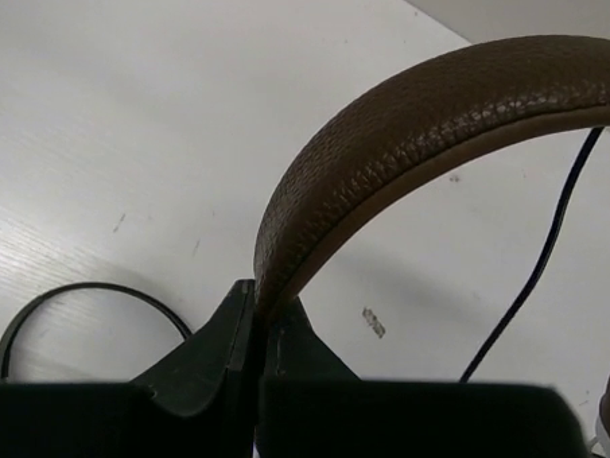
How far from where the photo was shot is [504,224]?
54.4 cm

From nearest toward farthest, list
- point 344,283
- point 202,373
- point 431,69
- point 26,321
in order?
point 202,373 → point 431,69 → point 26,321 → point 344,283

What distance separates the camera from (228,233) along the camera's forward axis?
1.467 feet

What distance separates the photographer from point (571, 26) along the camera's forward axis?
48.2 centimetres

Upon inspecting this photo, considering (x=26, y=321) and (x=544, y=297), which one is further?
(x=544, y=297)

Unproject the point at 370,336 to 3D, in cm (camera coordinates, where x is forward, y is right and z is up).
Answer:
(48.1, 6.0, -9.7)

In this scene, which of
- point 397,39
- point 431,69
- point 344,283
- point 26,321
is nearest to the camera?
point 431,69

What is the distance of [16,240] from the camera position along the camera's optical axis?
39.2 centimetres

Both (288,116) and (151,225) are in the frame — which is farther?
(288,116)

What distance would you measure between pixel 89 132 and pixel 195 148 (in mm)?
85

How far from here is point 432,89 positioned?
0.100 meters

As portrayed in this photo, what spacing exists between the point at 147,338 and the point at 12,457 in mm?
406

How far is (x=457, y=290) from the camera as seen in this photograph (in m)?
0.516

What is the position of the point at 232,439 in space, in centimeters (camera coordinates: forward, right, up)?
(7.6, -1.1, -3.1)

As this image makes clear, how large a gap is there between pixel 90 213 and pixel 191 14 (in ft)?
0.637

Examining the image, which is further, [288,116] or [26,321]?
[288,116]

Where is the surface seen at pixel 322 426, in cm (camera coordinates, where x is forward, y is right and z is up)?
(3.3, 0.1, -1.2)

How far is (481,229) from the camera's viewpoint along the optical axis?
1.751 feet

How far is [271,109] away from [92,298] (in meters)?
0.221

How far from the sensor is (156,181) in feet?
1.418

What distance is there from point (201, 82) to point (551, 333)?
0.425 metres

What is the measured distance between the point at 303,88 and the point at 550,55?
0.404 m

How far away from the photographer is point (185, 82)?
0.450 m
